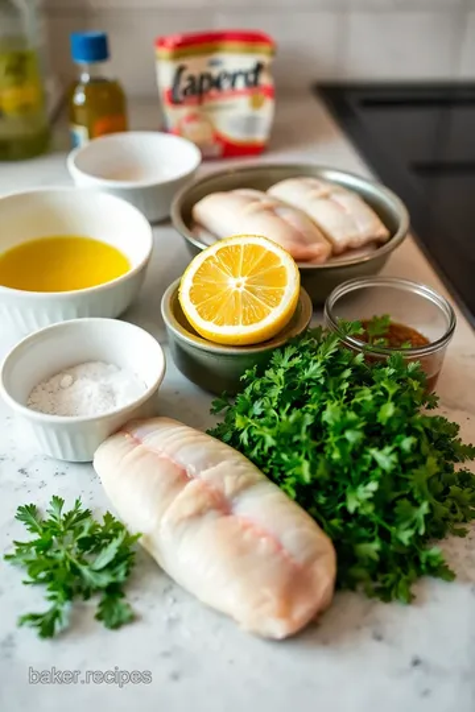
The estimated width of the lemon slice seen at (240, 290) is 68 mm.
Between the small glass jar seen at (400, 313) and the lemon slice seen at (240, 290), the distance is 144 mm.
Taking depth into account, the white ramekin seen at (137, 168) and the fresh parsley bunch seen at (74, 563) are 407 mm apart.
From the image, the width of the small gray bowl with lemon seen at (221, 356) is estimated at 76 mm.
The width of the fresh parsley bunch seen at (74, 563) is 69 mm.
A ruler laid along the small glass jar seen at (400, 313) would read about 81 mm.
